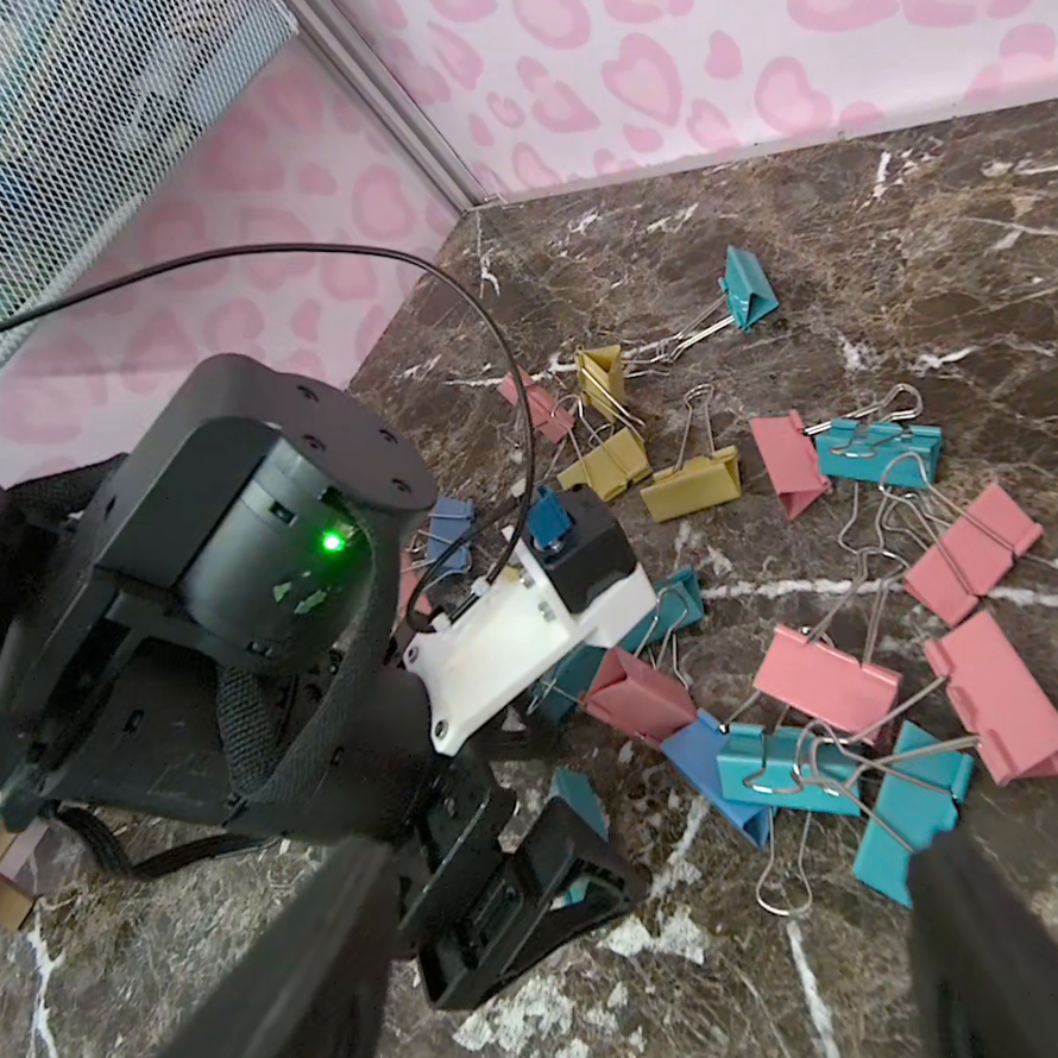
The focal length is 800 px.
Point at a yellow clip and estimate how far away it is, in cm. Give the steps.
Location: (698, 482)
Endpoints: (641, 500), (738, 470)
Size in pixels = sqrt((738 - 641)^2 + (500 - 470)^2) = 102 px
True size ≈ 5.4 cm
Depth = focal length * true size / size in pixels = 800 * 5.4 / 102 = 42.4 cm
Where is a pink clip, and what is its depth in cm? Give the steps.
Location: (793, 463)
Endpoints: (771, 417), (811, 503)
Size in pixels = sqrt((811 - 771)^2 + (503 - 417)^2) = 95 px
True size ≈ 4.8 cm
Depth = focal length * true size / size in pixels = 800 * 4.8 / 95 = 40.4 cm
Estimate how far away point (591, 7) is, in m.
0.601
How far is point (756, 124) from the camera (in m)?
0.611
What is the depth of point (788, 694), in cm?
31.1
